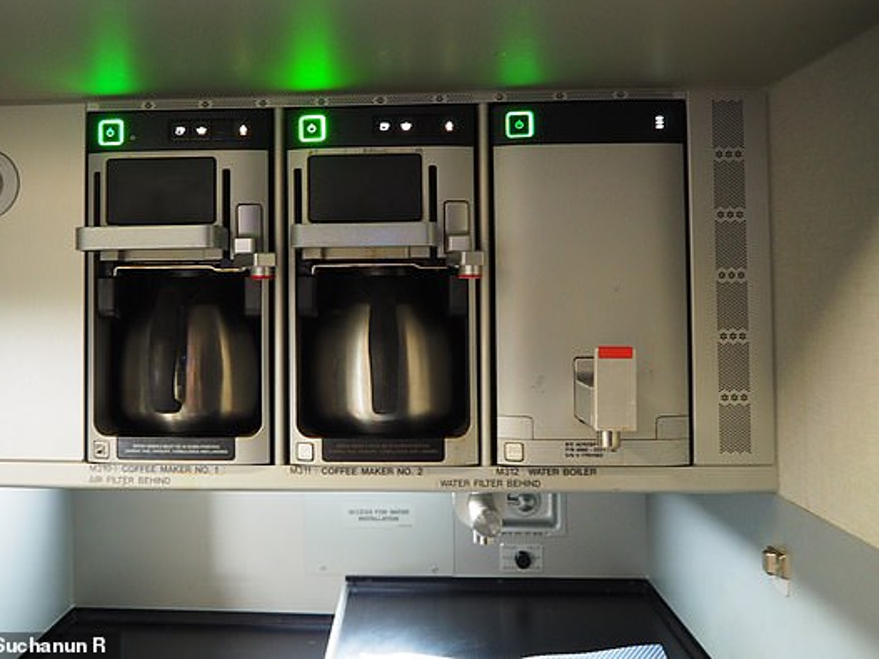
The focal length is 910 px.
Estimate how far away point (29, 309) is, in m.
0.811
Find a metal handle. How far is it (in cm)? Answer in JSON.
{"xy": [152, 237], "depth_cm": 76.8}
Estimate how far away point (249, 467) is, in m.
0.780
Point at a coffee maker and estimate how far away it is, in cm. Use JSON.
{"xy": [384, 284], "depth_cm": 81.8}
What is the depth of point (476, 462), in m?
0.769
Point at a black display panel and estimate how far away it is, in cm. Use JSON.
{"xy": [587, 122], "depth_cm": 78.4}
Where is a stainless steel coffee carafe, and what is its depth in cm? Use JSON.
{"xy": [382, 361], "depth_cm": 77.0}
